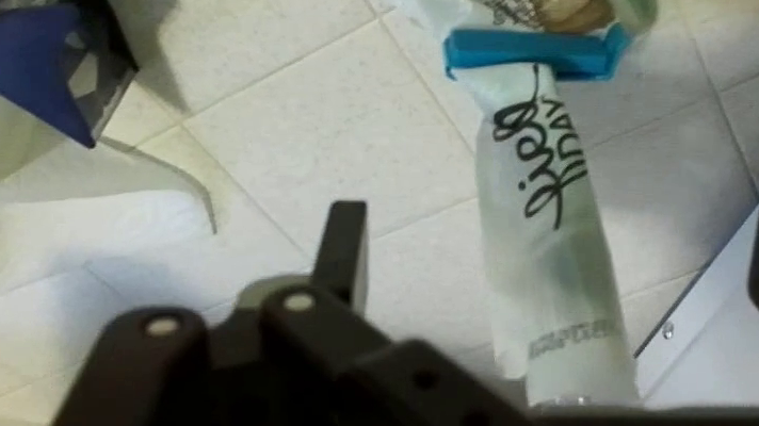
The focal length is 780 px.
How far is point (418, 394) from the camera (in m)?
0.090
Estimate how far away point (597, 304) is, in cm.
18.8
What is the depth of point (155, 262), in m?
0.420
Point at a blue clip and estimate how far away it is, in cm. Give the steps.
Location: (583, 56)
Edges: (445, 57), (624, 52)
Size in pixels = sqrt((624 - 445)^2 + (57 - 52)^2) = 179 px
Real size: about 6.0 cm
Depth = focal length * real size / size in pixels = 780 * 6.0 / 179 = 26.1 cm
